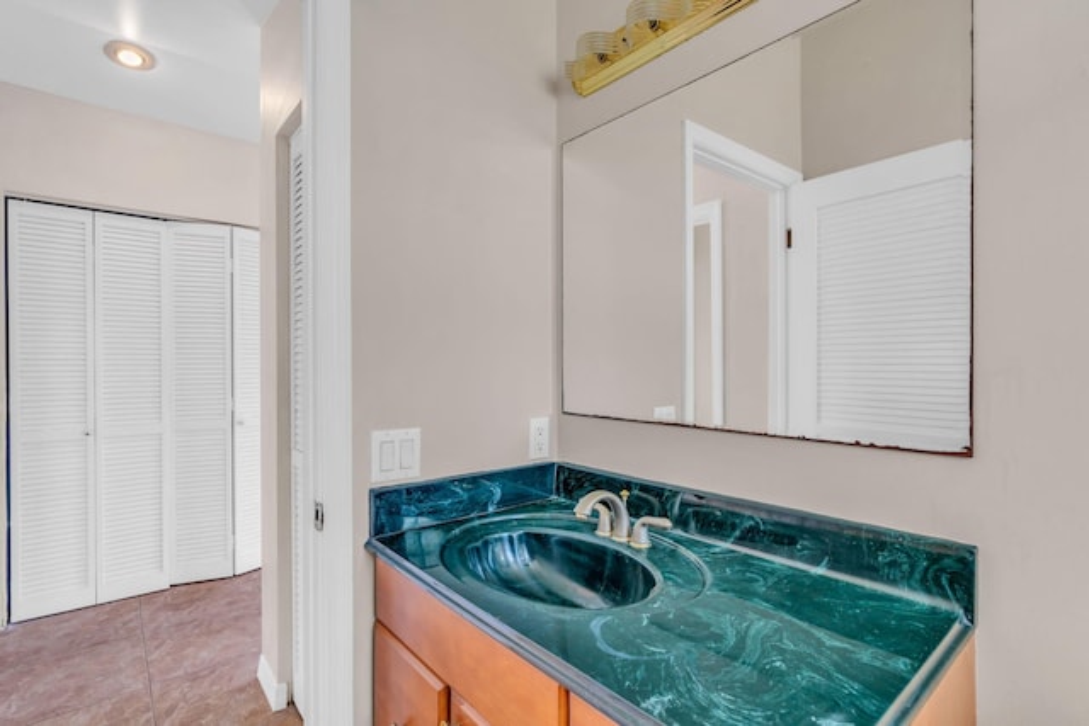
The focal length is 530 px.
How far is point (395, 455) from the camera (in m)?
1.260
